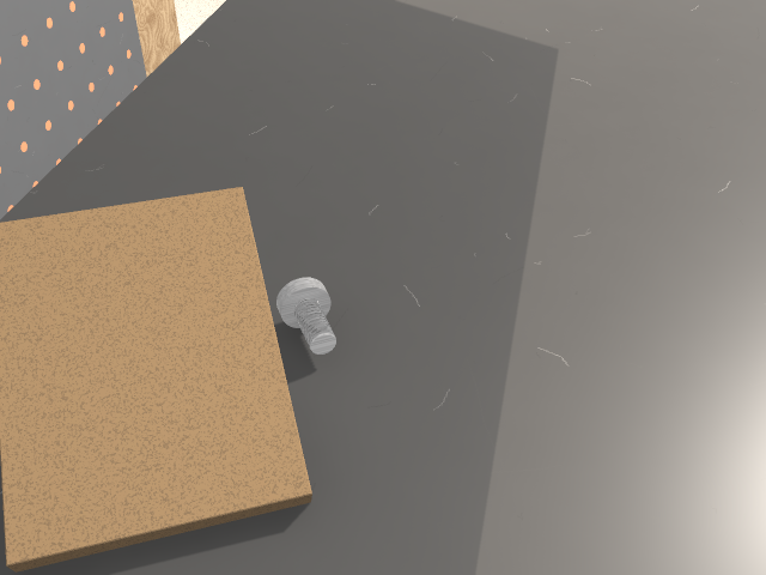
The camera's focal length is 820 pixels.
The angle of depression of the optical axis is 39 degrees.
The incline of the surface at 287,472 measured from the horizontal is 22 degrees.
